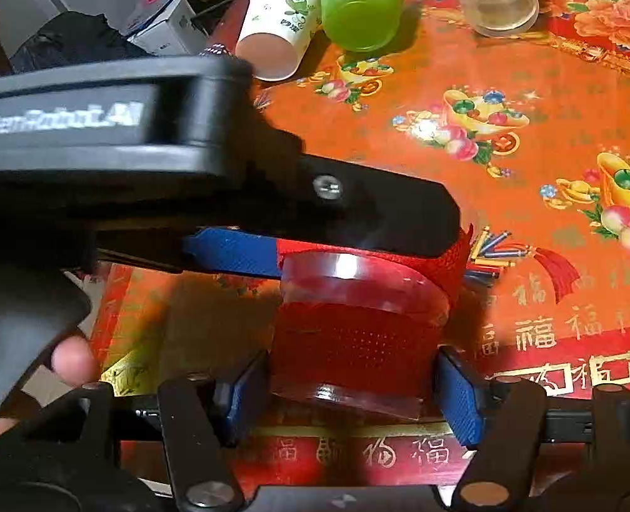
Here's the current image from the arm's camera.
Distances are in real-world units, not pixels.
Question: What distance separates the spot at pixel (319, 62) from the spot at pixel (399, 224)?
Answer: Approx. 284 millimetres

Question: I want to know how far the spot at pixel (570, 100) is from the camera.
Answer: Approx. 213 millimetres

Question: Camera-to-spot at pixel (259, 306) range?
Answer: Approx. 226 millimetres

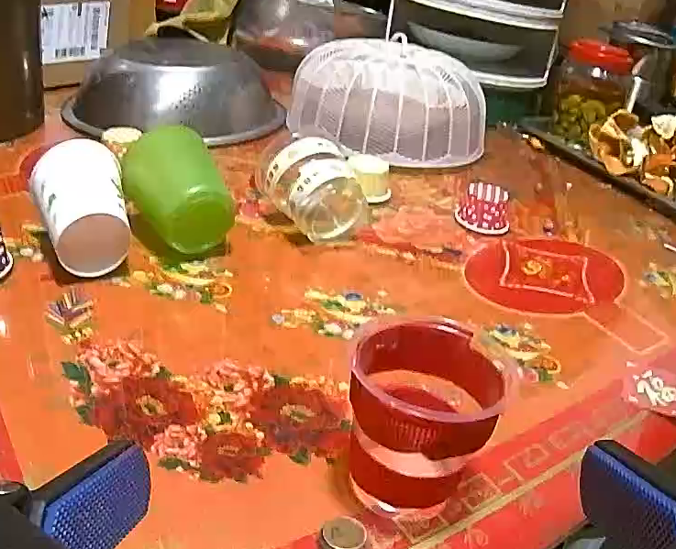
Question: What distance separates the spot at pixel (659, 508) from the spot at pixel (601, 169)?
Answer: Approx. 682 millimetres

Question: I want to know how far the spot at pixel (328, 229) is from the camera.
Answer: Approx. 499 millimetres

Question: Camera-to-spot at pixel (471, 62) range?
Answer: Approx. 841 millimetres

